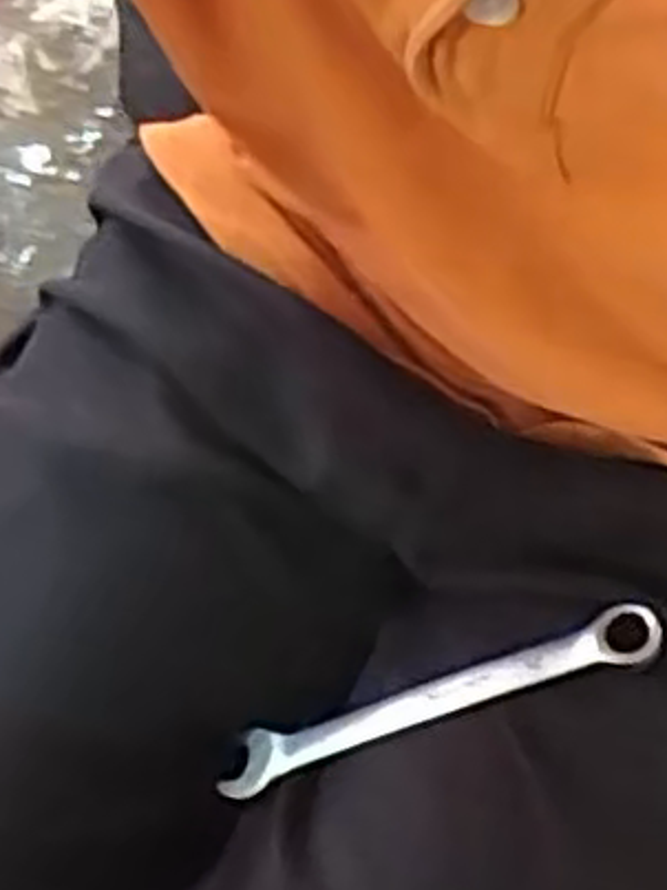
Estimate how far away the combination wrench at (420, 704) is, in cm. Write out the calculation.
Edges: (219, 782), (665, 630)
Physical span parallel to the image plane: about 14.6 cm
Span in the image = sqrt((665 - 219)^2 + (782 - 630)^2) = 471 px
Focal length: about 1450 px
Depth = focal length * physical span / span in the image = 1450 * 14.6 / 471 = 44.9 cm
